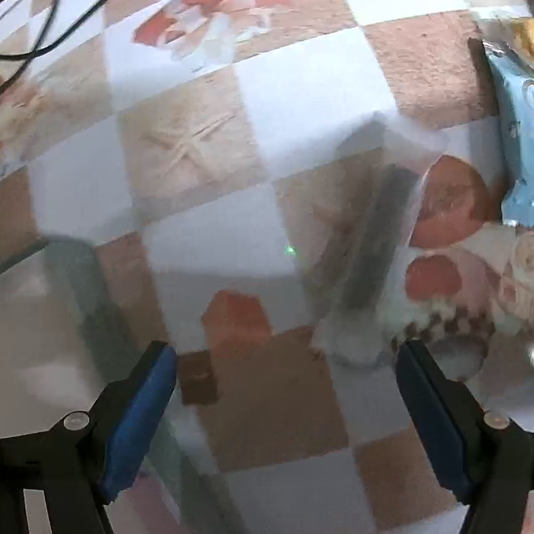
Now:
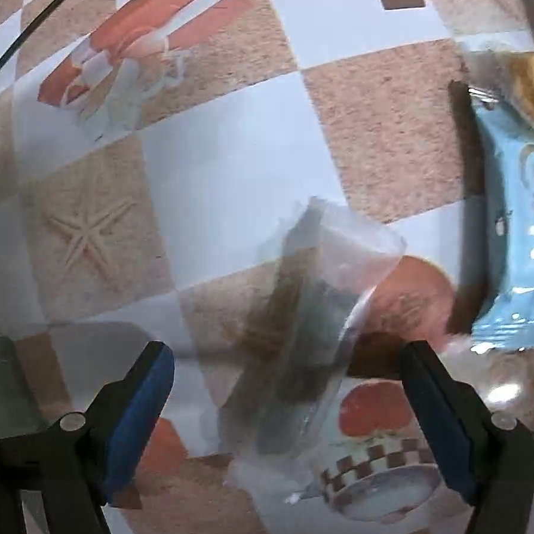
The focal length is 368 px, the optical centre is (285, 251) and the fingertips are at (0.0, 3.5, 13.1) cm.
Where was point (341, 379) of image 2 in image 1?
[405, 250]
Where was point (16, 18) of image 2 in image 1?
out of view
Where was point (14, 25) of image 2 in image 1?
out of view
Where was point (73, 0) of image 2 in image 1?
out of view
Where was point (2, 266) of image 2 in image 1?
[94, 177]
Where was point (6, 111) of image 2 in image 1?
[98, 52]
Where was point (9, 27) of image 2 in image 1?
out of view
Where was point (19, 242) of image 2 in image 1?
[115, 155]
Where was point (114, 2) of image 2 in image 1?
out of view
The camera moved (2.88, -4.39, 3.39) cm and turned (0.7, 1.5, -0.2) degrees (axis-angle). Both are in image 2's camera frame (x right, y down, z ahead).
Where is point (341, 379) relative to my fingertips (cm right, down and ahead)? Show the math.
In image 1: (405, 250)
Lens distortion: small
Corrected for the turn = (405, 250) rotated by (-0.7, -1.5, 0.2) degrees = (394, 255)
Disparity in y = 255 - 379 = -124 px
Pixels from centre = 255 - 251 = 4 px
Depth = (focal length * move down - pixels from centre * move ahead) / disparity = (368 * (-4.39) - 4 * 3.39) / (-124) = (-1615.52 - 13.56) / (-124) = -1629.08 / (-124) = 13.1 cm
Right of the camera ~ 2.1 cm
Down from the camera ~ 4.8 cm
Offset = (right, down, depth) - fingertips = (2.1, 4.8, 13.1) - (0.0, 3.5, 13.1) = (2.1, 1.3, 0.0) cm
Would closing now pinch that exact spot? maybe
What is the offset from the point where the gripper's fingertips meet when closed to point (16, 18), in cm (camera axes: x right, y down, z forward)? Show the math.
In image 1: out of view, so can't triangulate
Estimated depth ~ 14.4 cm
Right of the camera ~ -16.4 cm
Down from the camera ~ -14.2 cm
Offset = (right, down, depth) - fingertips = (-16.4, -14.2, 14.4) - (0.0, 3.5, 13.1) = (-16.4, -17.7, 1.3) cm
Would closing now pinch that exact spot? no
